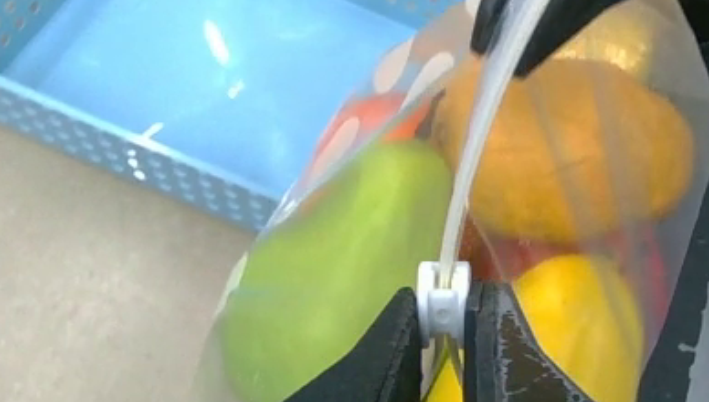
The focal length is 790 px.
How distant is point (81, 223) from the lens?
49.5 cm

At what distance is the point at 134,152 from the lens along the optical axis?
45.2 centimetres

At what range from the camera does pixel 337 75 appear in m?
0.549

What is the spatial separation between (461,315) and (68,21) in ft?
1.606

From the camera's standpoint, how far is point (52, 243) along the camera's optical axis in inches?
19.22

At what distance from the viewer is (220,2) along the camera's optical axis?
0.571 metres

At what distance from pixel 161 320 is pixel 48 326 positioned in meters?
0.058

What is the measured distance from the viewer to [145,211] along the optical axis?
19.70 inches

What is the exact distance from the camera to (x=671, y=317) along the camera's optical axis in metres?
0.475

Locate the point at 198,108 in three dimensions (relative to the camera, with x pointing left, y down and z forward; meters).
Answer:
(0.098, -0.060, 0.532)

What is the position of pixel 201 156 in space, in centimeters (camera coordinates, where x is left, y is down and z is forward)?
(9.2, -2.9, 51.7)

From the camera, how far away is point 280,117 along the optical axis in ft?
1.747

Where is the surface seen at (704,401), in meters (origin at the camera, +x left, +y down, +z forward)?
(-0.213, 0.123, 0.453)

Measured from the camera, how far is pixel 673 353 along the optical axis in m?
0.465
